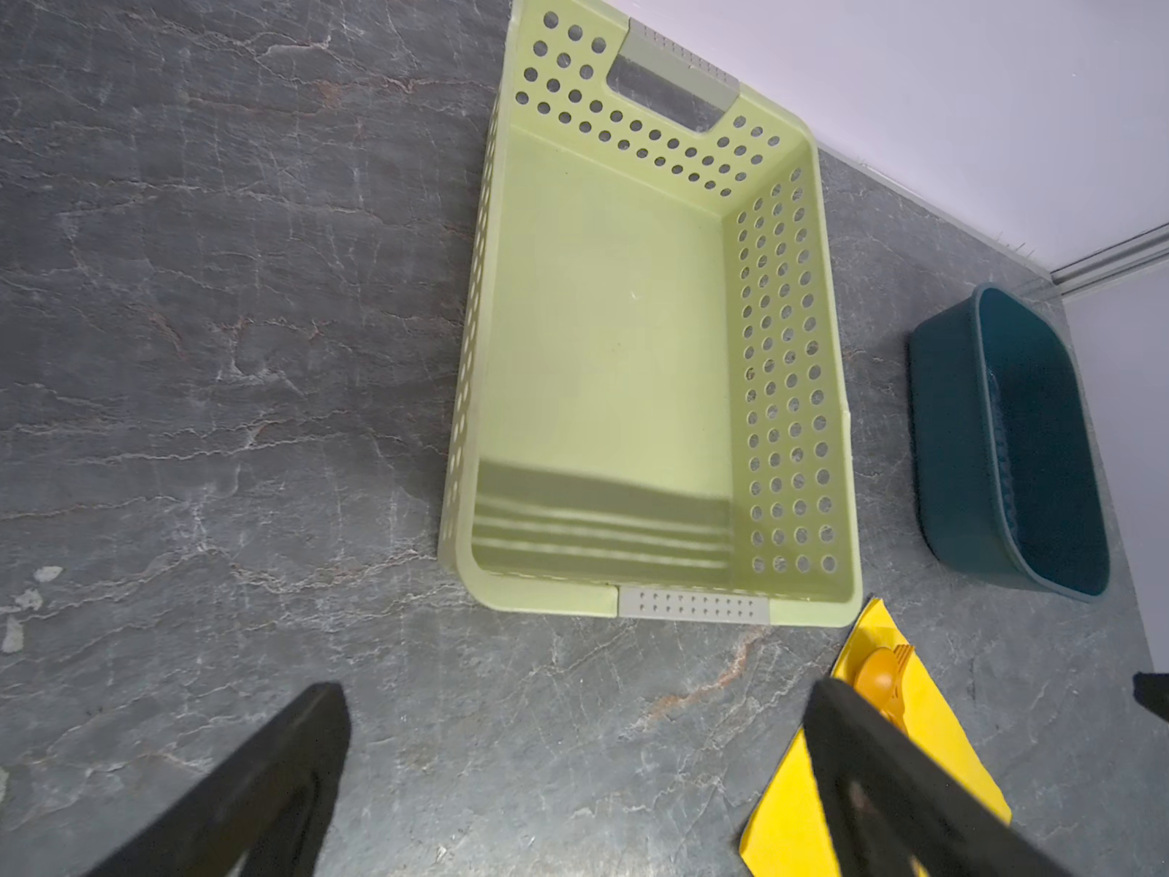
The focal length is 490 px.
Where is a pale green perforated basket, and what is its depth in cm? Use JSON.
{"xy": [692, 604], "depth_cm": 20.5}
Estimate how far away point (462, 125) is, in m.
0.31
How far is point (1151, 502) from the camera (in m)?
0.59
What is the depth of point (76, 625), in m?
0.19
